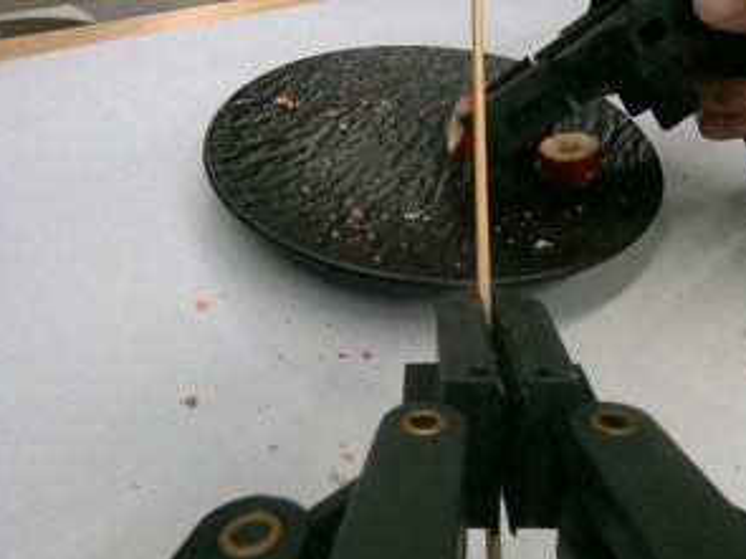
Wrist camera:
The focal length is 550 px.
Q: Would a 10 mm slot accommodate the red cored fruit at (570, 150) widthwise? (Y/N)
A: N
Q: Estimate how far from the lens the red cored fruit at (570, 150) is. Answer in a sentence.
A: From where the picture was taken, the red cored fruit at (570, 150) is about 253 mm away.
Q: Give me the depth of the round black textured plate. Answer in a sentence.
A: The distance between the lens and the round black textured plate is 249 mm.
